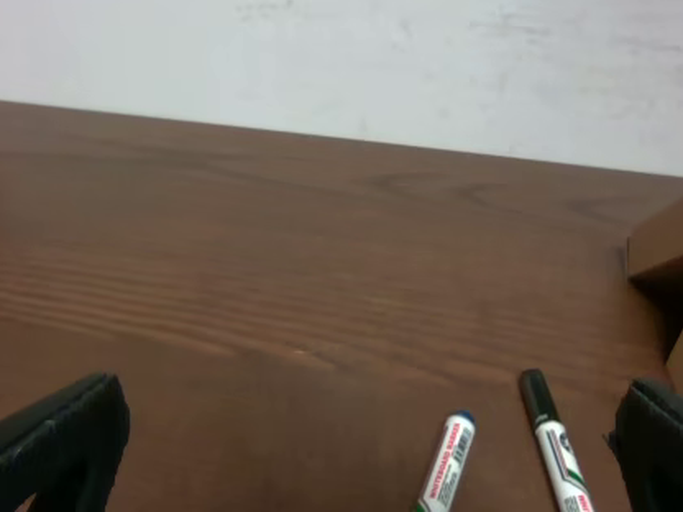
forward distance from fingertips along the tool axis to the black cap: 15.4 cm
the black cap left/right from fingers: right by 9.6 cm
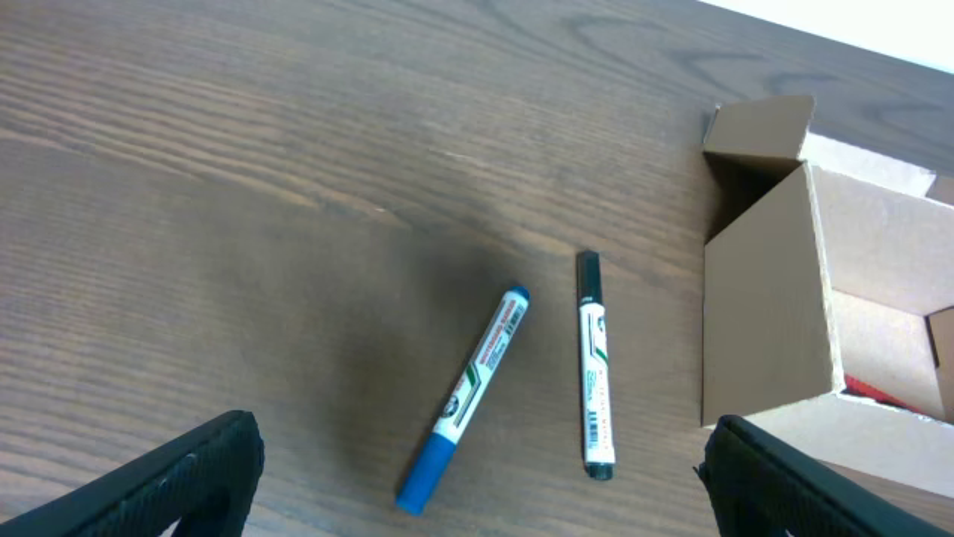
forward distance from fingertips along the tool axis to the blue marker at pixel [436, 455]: 11.0 cm
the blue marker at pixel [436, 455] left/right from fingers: left by 2.2 cm
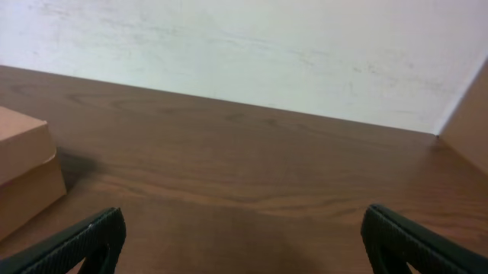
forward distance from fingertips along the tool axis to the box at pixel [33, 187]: 13.2 cm
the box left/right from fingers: left by 21.4 cm
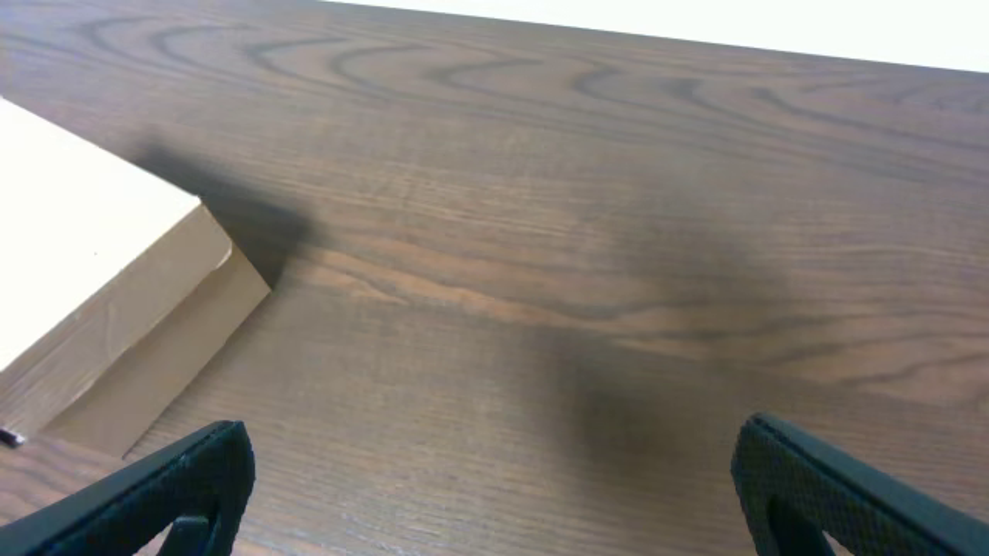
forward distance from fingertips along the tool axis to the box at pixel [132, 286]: 15.2 cm
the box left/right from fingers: left by 18.1 cm
